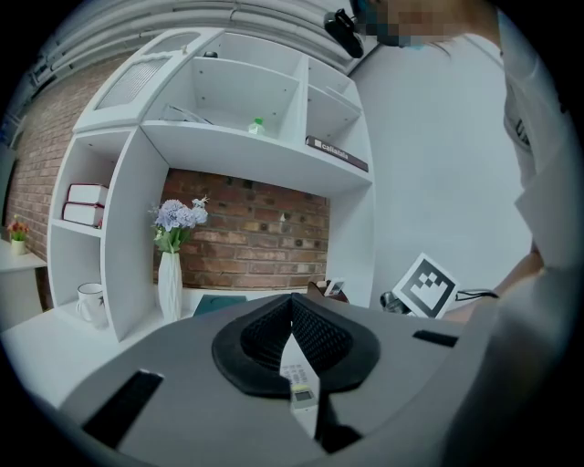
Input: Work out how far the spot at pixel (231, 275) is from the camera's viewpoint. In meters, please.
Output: The camera sees the spot at pixel (231, 275) at a depth of 0.522 m.
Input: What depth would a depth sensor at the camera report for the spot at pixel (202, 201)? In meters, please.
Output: The spot at pixel (202, 201) lies at roughly 0.324 m from the camera.
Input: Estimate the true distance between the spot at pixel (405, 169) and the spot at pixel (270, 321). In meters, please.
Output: Taking depth into account, the spot at pixel (405, 169) and the spot at pixel (270, 321) are 0.506 m apart.
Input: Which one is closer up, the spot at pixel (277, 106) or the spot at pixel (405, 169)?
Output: Between the spot at pixel (277, 106) and the spot at pixel (405, 169), the one more in the foreground is the spot at pixel (405, 169).
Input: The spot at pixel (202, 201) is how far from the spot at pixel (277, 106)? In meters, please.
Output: The distance of the spot at pixel (277, 106) from the spot at pixel (202, 201) is about 0.493 m.
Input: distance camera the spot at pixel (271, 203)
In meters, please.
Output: The spot at pixel (271, 203) sits 0.603 m from the camera.
